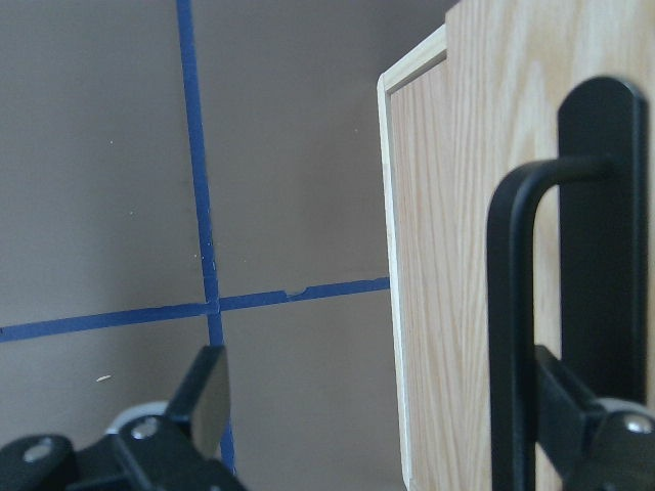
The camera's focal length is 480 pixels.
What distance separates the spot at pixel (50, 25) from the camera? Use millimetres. 308 mm
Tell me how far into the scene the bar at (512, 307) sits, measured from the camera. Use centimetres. 13.2 cm
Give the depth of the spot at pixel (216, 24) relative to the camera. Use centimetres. 33.2 cm
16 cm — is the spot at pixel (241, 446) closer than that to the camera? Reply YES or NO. NO
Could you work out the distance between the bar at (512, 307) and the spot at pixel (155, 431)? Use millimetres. 94 mm
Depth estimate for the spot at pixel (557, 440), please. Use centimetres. 11.7 cm
